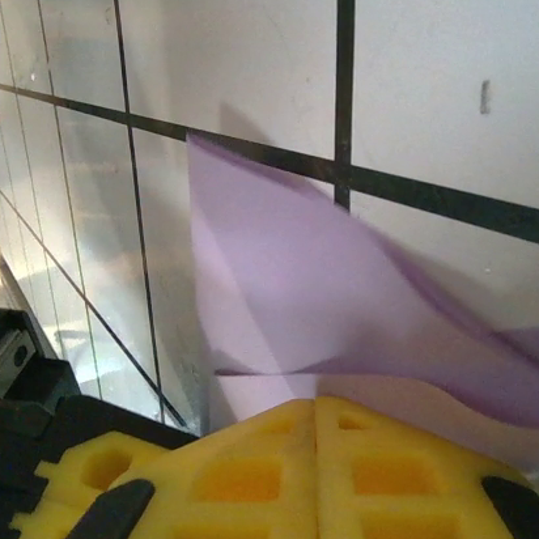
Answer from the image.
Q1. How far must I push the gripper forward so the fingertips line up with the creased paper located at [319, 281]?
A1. approximately 1.1 cm

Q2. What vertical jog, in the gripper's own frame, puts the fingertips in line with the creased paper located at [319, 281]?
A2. up: 2.3 cm

